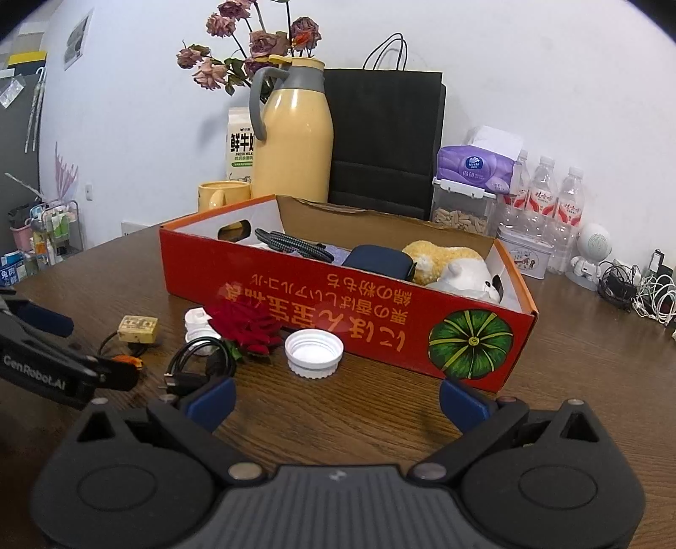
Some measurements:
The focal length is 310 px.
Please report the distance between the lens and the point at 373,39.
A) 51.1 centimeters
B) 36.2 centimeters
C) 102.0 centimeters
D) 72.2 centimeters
A

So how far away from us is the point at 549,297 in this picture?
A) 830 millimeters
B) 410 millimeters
B

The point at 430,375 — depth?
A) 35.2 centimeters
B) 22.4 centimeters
B

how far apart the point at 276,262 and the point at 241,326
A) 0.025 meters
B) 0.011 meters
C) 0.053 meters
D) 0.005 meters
C

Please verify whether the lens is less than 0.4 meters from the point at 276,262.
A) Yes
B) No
A

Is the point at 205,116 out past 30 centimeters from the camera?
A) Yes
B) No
A

